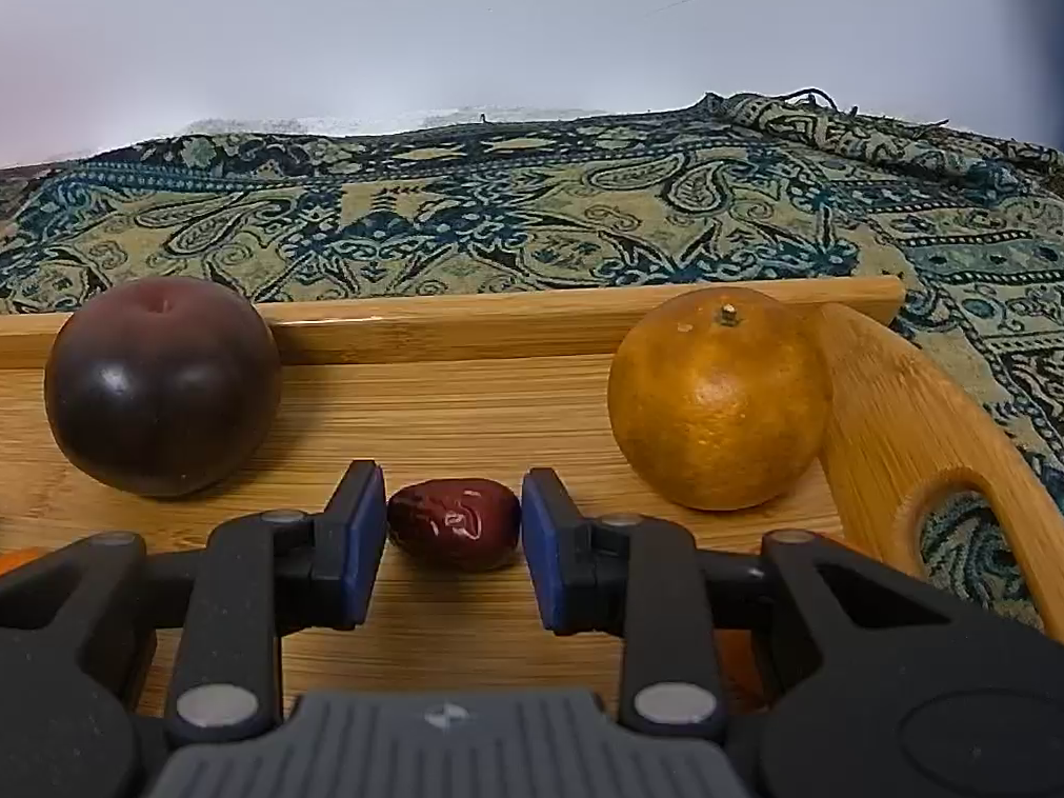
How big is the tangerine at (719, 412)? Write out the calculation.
True size ≈ 5.1 cm
Edge pixels: (719, 286), (719, 512)
Apparent size = 512 - 286 = 226 px
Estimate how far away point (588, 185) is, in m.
0.357
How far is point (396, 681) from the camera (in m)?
0.150
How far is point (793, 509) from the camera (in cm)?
17.3
